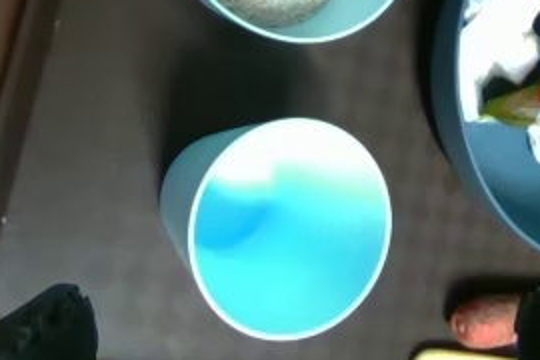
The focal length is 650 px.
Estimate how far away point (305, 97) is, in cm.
31.9
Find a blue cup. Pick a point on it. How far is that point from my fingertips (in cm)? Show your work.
Where the fingertips would meet: at (296, 322), depth: about 9.5 cm
Blue cup: at (273, 191), depth: about 30.3 cm
Ahead = object depth - fingertip depth = 30.3 - 9.5 = 20.8 cm
Right of the fingertips: about -1.3 cm
Down from the fingertips: about 1.2 cm
Straight-line distance = sqrt(ahead^2 + right^2 + down^2) = sqrt(20.8^2 + (-1.3)^2 + 1.2^2) = 20.9 cm
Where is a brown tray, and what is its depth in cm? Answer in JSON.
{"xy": [141, 75], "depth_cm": 28.5}
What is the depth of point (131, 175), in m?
0.28
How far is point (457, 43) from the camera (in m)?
0.30
